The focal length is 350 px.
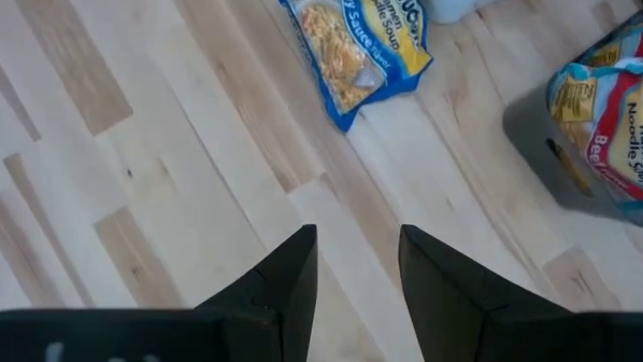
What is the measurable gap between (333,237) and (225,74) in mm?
191

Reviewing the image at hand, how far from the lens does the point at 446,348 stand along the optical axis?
0.072 metres

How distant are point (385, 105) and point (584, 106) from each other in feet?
0.532

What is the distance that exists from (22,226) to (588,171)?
1.664 feet

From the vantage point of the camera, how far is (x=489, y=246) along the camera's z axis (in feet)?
1.095

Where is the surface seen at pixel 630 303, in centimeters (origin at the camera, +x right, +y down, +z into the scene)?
(29.9, 11.8, 32.9)

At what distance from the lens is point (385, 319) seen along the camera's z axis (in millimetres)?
333

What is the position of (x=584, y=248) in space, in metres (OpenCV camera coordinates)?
(0.256, 0.065, 0.332)

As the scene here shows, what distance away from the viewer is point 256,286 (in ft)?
0.217

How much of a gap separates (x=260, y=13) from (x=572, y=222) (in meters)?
0.369

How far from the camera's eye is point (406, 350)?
331mm

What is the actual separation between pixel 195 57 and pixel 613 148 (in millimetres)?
368

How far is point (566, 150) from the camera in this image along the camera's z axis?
267 mm

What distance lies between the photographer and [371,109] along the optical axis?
0.340m

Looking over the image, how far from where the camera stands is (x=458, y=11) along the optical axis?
1.029ft

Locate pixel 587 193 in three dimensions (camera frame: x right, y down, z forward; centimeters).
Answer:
(21.8, 1.0, 27.9)

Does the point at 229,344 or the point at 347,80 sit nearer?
the point at 229,344

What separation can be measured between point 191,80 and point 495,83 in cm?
29.9

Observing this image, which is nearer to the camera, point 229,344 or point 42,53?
point 229,344

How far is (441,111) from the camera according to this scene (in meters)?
0.339

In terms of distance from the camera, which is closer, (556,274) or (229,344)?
(229,344)
